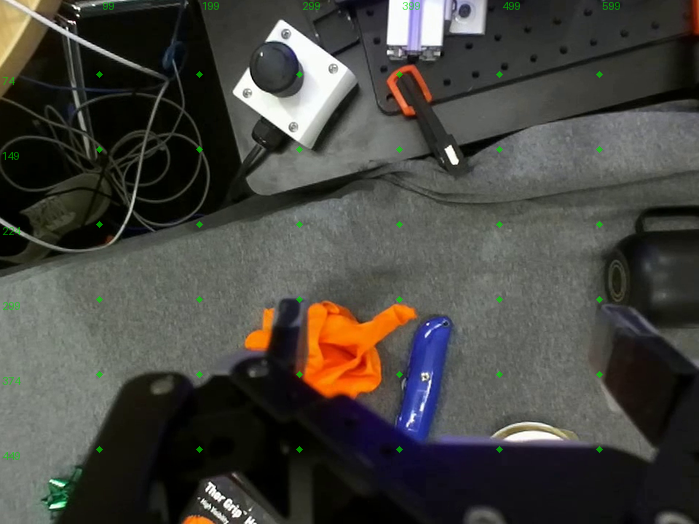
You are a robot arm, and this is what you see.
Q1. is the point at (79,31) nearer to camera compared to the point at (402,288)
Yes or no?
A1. No.

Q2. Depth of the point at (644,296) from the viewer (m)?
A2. Approximately 0.423 meters.

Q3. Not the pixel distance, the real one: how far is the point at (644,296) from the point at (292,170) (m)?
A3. Approximately 0.330 meters.

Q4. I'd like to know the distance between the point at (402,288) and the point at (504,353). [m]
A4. Roughly 0.118 meters in a straight line.

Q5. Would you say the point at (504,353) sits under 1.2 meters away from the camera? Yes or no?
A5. Yes.

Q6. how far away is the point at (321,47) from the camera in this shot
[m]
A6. 0.499 meters.

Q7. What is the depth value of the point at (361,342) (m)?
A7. The point at (361,342) sits about 0.473 meters away.

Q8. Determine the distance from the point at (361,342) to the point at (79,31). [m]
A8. Around 1.272 meters.

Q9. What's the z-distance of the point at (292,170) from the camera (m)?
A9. It's about 0.525 meters away.

